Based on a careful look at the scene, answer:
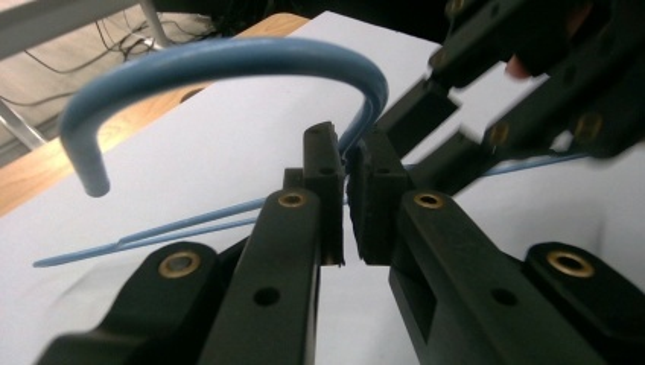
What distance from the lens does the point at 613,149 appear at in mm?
97

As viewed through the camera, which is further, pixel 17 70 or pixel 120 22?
pixel 120 22

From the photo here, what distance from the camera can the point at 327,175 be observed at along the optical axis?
9.1cm

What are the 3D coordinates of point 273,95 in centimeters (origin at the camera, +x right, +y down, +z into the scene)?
(-5.7, -10.0, 37.7)

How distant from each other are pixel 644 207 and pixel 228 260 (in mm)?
344

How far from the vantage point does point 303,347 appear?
48mm

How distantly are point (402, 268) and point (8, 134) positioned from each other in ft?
5.89

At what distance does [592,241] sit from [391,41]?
0.34 metres

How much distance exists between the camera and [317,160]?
0.10m

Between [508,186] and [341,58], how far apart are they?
10.57 inches

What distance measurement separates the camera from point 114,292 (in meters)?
0.23

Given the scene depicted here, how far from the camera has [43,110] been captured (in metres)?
1.53

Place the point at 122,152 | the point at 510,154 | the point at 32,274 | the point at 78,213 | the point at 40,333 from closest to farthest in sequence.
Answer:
1. the point at 510,154
2. the point at 40,333
3. the point at 32,274
4. the point at 78,213
5. the point at 122,152

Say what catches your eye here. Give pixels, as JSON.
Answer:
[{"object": "blue wire hanger", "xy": [228, 64]}]

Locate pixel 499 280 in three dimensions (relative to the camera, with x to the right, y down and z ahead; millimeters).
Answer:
(31, 17, 57)

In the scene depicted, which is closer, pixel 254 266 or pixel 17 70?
pixel 254 266

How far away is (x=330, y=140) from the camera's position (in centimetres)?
11.2

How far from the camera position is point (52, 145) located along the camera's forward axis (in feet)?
1.19
